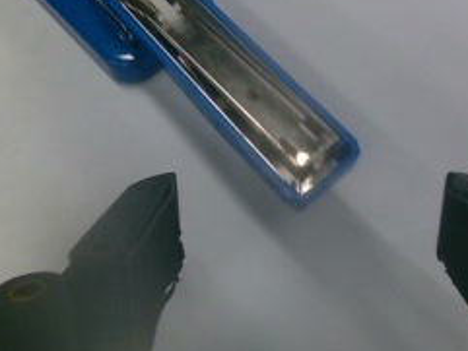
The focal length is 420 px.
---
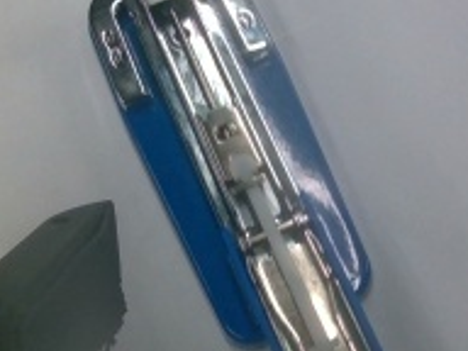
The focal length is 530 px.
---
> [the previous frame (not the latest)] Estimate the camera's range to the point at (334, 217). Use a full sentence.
The z-distance from the camera to the point at (334, 217) is 14.0cm.
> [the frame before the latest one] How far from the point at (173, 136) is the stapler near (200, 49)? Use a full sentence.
The distance separating the stapler near (200, 49) and the point at (173, 136) is roughly 3.8cm.
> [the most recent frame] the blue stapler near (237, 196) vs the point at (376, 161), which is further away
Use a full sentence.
Depth comparison of the blue stapler near (237, 196) and the point at (376, 161): the farther is the point at (376, 161).
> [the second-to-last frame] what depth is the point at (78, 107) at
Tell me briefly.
Measured from the camera, the point at (78, 107) is 16.4cm away.
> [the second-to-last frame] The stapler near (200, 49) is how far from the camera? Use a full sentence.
The picture puts the stapler near (200, 49) at a depth of 12.9cm.
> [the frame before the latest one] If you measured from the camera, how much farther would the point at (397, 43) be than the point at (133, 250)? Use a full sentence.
Behind the point at (133, 250), at a greater camera distance, sits the point at (397, 43), by 9.1cm.
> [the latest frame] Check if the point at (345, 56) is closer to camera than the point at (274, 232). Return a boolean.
false
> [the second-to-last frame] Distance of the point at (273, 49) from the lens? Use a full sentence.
Seen from the camera, the point at (273, 49) lies at a depth of 16.5cm.
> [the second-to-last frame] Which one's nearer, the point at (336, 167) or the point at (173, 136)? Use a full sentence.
Of the point at (173, 136) and the point at (336, 167), the one nearer the lens is the point at (336, 167).
